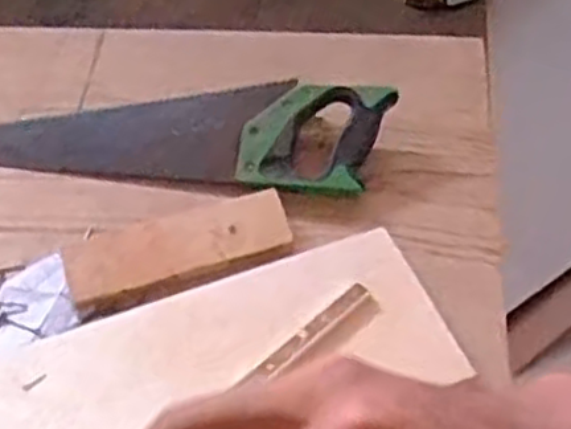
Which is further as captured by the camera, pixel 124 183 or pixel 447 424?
pixel 124 183

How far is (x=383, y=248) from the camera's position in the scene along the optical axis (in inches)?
31.91

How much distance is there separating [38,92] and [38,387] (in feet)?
1.28

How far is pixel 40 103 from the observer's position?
985 mm

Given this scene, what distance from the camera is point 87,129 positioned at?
91.9 centimetres

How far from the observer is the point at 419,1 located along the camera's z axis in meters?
2.22

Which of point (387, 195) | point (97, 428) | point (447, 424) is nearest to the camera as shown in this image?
point (447, 424)

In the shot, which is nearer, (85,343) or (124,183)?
(85,343)

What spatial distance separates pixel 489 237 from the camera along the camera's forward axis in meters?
0.84

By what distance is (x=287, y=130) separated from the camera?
878 millimetres

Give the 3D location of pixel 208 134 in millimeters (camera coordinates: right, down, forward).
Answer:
(-77, -80, 893)

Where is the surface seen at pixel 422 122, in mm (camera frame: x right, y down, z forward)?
(143, -96, 937)

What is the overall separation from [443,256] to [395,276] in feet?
0.21

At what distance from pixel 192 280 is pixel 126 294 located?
2.38 inches

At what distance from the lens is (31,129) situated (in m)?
0.94

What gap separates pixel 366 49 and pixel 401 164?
0.631ft

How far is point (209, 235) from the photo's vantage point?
0.82 m

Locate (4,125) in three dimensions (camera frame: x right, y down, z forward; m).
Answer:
(-0.296, -0.094, 0.938)

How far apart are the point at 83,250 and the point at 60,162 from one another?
0.400ft

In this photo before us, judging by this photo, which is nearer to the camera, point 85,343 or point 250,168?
point 85,343

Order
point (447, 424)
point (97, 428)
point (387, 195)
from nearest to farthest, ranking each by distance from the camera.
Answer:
point (447, 424), point (97, 428), point (387, 195)

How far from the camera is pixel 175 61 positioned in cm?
102.9

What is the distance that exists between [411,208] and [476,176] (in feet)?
0.27
